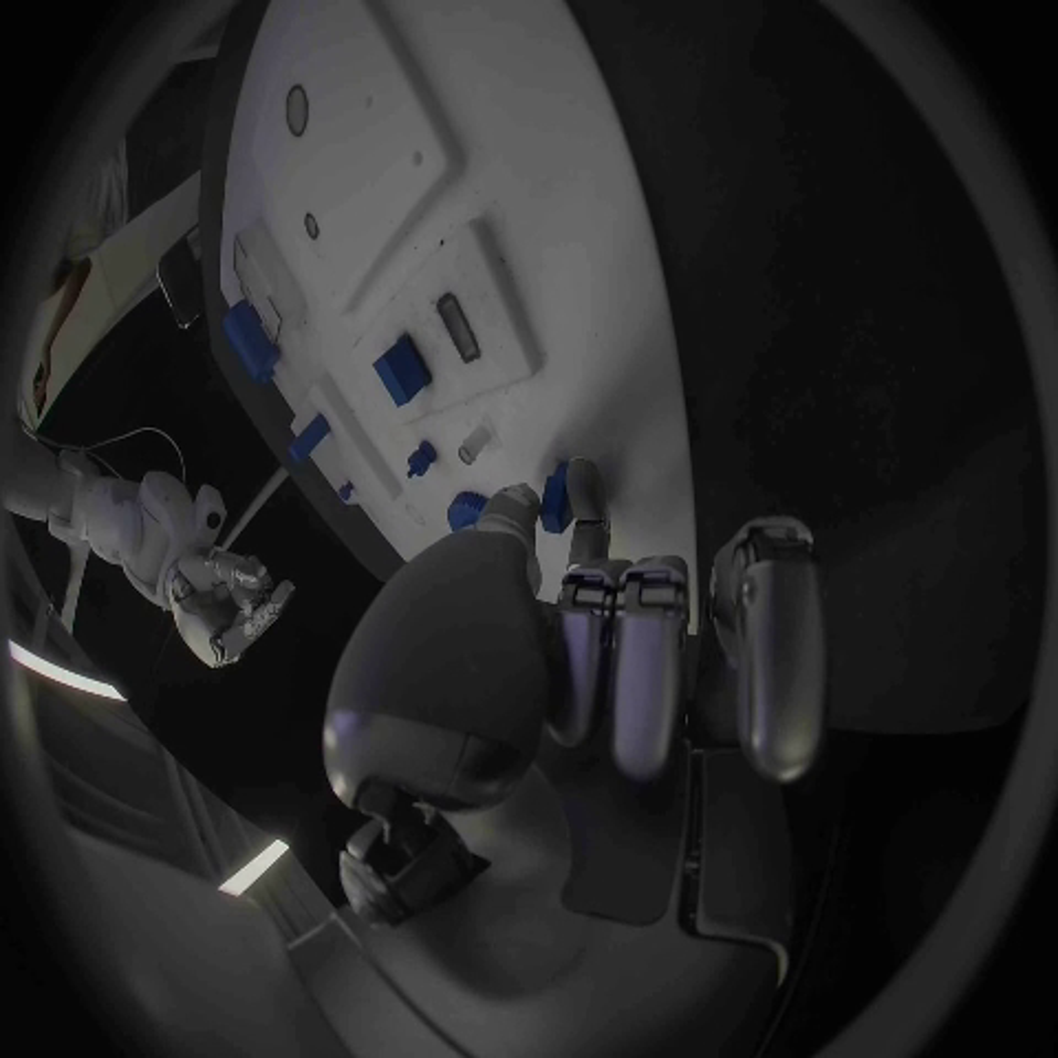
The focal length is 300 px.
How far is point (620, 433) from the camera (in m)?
0.12
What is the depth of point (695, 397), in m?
0.10
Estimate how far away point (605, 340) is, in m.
0.10
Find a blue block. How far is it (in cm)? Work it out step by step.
Position in the image: (402, 369)
Opposite edges: (390, 350), (416, 394)
Apparent size = sqrt((416 - 390)^2 + (394 - 350)^2) = 51 px
Physical size: about 2.1 cm
Depth = focal length * physical size / apparent size = 300 * 2.1 / 51 = 12.4 cm
